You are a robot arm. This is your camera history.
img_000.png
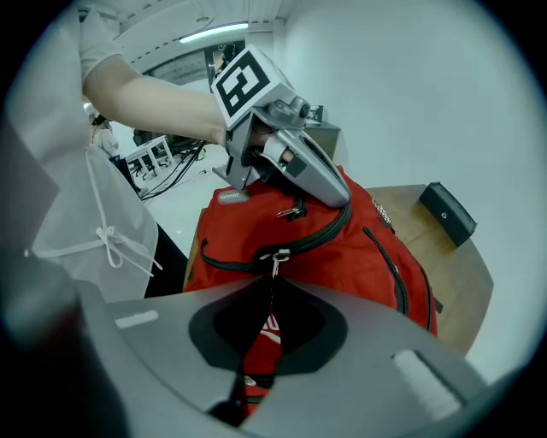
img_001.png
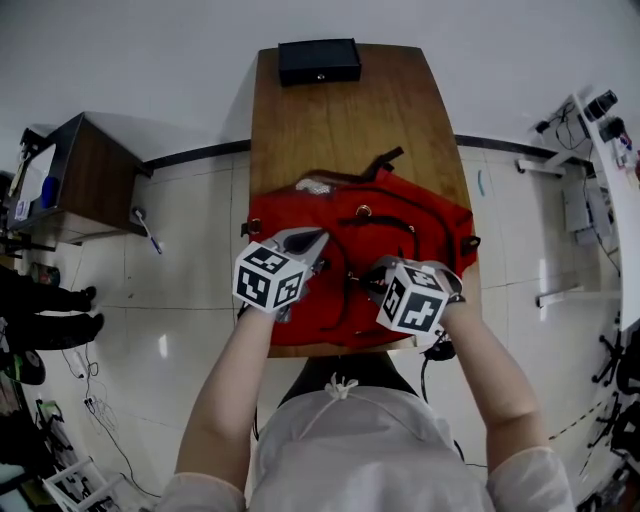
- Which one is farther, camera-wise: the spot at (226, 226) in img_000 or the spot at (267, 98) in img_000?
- The spot at (226, 226) in img_000.
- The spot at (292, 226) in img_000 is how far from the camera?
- 145 millimeters.
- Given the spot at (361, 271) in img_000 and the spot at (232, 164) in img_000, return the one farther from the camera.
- The spot at (232, 164) in img_000.
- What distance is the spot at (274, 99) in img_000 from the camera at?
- 95 millimeters.
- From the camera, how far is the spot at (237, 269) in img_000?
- 138 millimeters.
